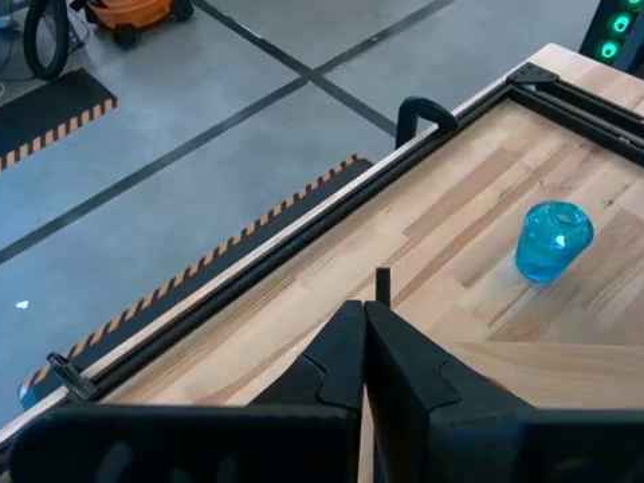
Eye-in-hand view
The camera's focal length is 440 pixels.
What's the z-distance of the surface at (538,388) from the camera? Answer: The z-distance from the camera to the surface at (538,388) is 40 centimeters.
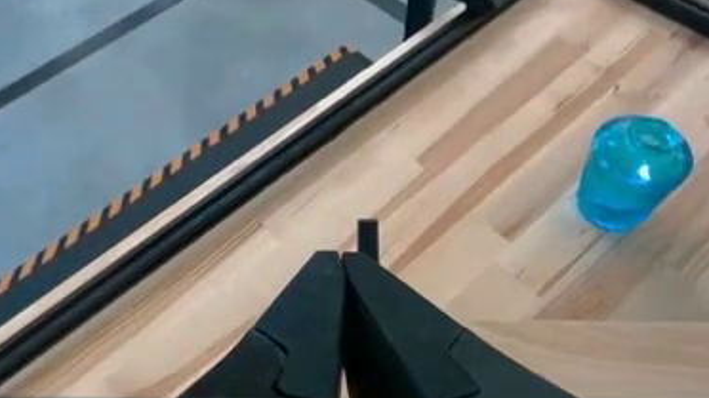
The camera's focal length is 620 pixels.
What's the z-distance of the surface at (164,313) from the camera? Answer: The z-distance from the camera to the surface at (164,313) is 50 centimeters.
